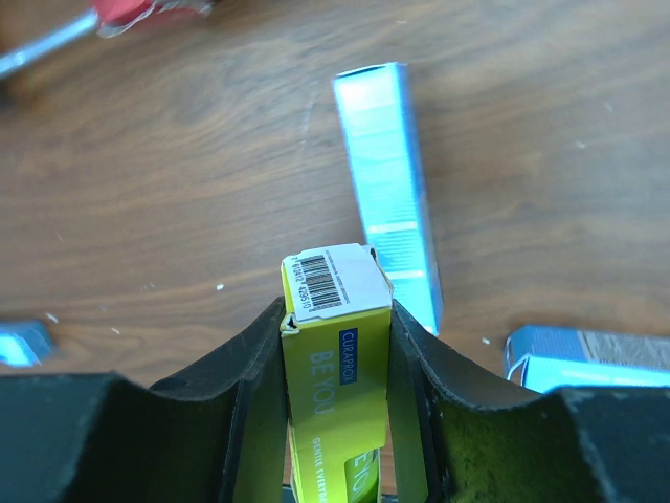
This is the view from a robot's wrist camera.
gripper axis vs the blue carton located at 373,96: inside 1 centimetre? nope
